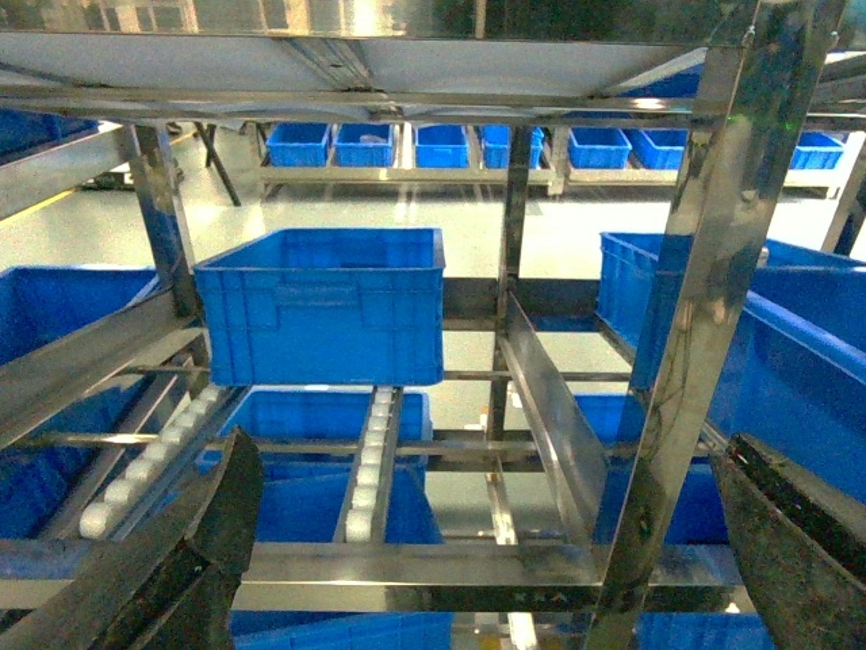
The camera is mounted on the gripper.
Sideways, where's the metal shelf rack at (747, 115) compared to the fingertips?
right 0.13 m
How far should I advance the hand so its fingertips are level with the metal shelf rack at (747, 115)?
0.19 m
